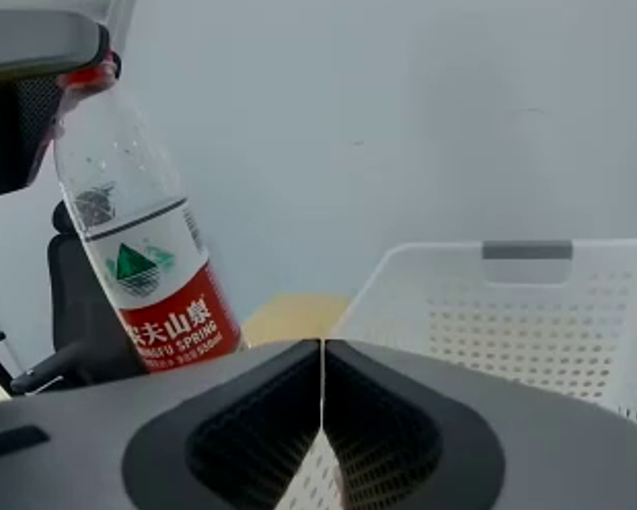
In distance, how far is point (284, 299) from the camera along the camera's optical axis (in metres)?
0.684

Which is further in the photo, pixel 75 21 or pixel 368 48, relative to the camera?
pixel 368 48

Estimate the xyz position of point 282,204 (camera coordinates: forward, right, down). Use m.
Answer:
(1.028, -0.121, -0.166)

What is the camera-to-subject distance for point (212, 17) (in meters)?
0.818

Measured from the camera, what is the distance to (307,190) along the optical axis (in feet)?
3.101

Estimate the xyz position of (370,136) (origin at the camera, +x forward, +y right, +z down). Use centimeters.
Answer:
(75.6, 13.7, -30.3)

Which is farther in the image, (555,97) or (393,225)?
(393,225)

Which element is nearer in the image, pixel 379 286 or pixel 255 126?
pixel 379 286

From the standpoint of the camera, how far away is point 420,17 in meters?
0.550

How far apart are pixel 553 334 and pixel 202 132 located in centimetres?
118.5

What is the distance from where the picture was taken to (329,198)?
3.004ft

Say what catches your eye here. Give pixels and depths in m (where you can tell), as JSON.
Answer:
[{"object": "tilted water bottle", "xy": [138, 245]}, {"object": "white basket", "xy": [576, 313], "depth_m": 0.242}]

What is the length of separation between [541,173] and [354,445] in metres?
0.731

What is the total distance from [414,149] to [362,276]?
435mm

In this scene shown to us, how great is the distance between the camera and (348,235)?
0.942 metres

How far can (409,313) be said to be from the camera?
1.066ft

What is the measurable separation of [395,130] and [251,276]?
847mm

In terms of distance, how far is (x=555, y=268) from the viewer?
237 mm
